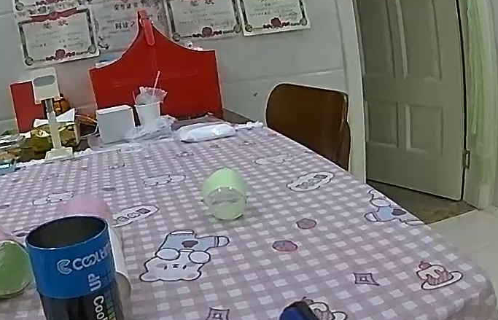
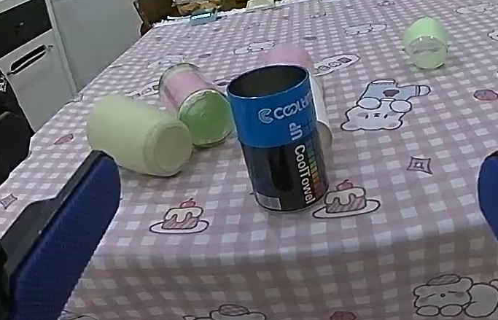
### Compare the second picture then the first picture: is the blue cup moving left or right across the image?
Left.

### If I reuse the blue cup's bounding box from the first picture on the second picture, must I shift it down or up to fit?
Up.

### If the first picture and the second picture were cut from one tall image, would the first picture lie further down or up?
Up.

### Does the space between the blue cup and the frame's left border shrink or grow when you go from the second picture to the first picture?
Shrink.

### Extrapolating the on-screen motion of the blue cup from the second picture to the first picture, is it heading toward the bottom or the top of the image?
The bottom.

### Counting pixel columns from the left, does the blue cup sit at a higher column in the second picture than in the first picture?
Yes.

